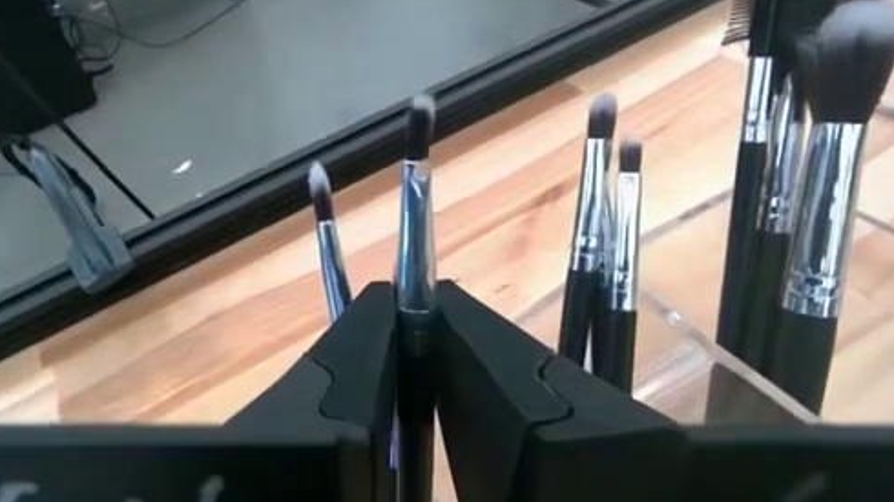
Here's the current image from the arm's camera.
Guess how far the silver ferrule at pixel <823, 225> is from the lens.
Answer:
~5.4 in
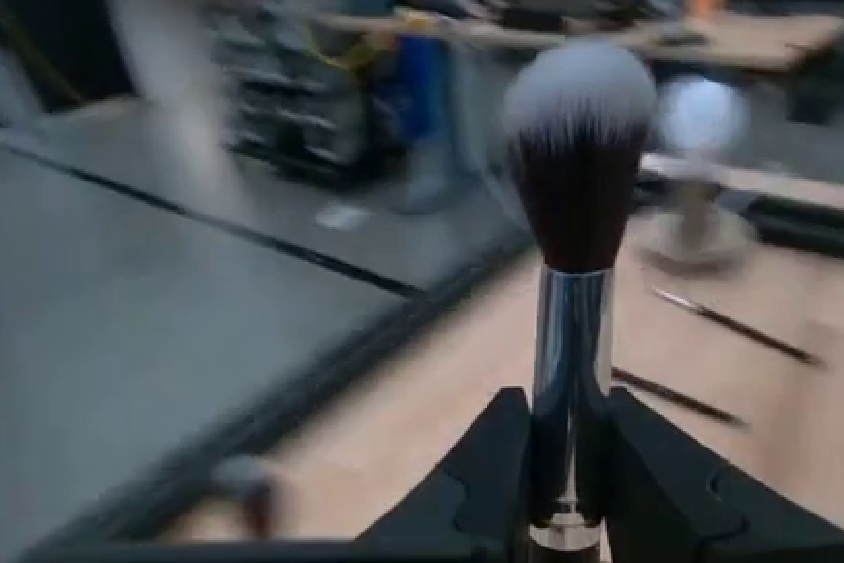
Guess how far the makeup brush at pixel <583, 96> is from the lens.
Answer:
~3.0 in
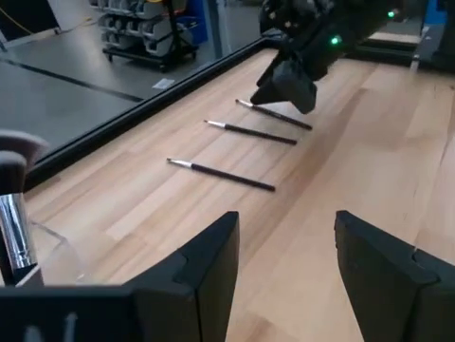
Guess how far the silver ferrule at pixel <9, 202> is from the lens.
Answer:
~7.4 in
